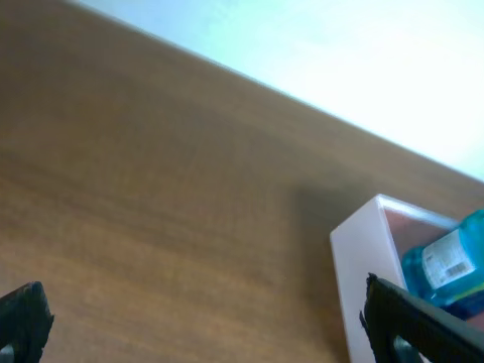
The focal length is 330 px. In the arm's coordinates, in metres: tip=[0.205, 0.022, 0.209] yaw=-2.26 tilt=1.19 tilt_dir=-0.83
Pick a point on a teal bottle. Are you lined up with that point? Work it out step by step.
Teal bottle: at (474, 257)
Going straight down, the gripper lands: below the picture
Offset right in the picture: about 0.353 m
Offset up in the picture: about 0.136 m
Picture right, in the arm's axes = (cos(yaw), sin(yaw)) = (cos(-2.26), sin(-2.26)) = (-0.636, -0.772)
Picture up, in the arm's axes = (-sin(yaw), cos(yaw)) = (0.772, -0.636)
Move = offset right * picture right + offset up * picture up = 0.353 * (-0.636, -0.772) + 0.136 * (0.772, -0.636) = (-0.120, -0.359) m
Goal = tip + move = (0.205, 0.022) + (-0.120, -0.359) = (0.085, -0.337) m
Distance to move = sqrt((-0.120)^2 + (-0.359)^2) = 0.379 m
Lined up (within 0.02 m)? 0.379 >= 0.02, so no
